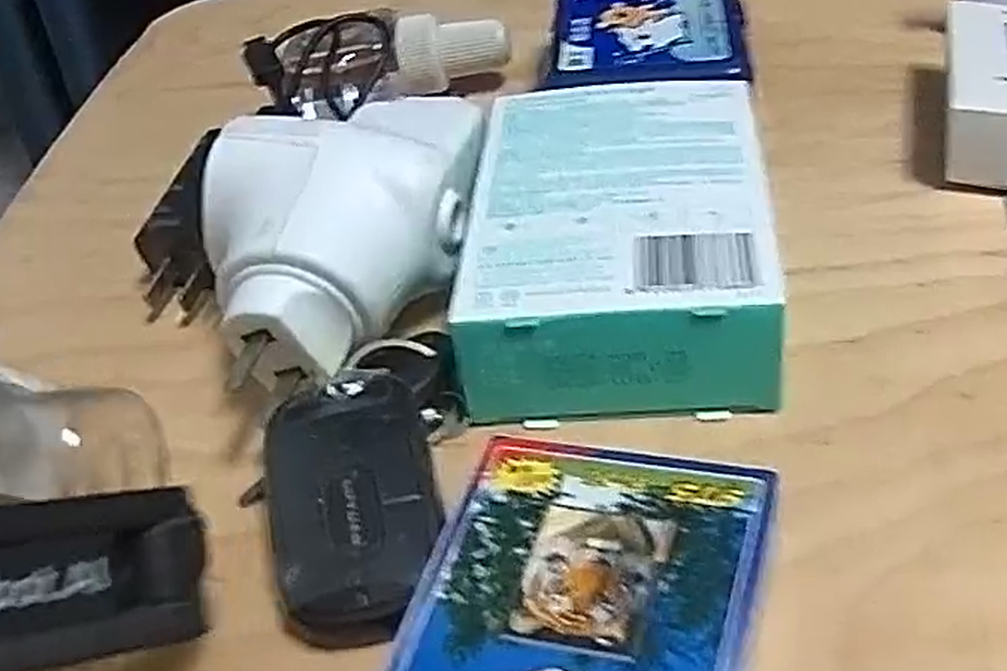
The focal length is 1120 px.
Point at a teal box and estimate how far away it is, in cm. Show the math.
Location: (622, 239)
Edges: (459, 258), (775, 244)
Size in pixels = √((775 − 459)² + (258 − 244)²) = 316 px
Actual size ≈ 6.2 cm
Distance = focal length × actual size / size in pixels = 1120 × 6.2 / 316 = 22.0 cm
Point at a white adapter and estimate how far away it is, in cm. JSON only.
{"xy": [338, 202], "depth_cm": 22.2}
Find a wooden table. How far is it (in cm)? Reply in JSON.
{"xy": [898, 531], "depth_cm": 19.6}
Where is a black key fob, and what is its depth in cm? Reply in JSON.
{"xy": [353, 508], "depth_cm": 19.7}
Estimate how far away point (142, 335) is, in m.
0.24
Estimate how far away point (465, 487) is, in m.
0.20
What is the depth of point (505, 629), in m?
0.18
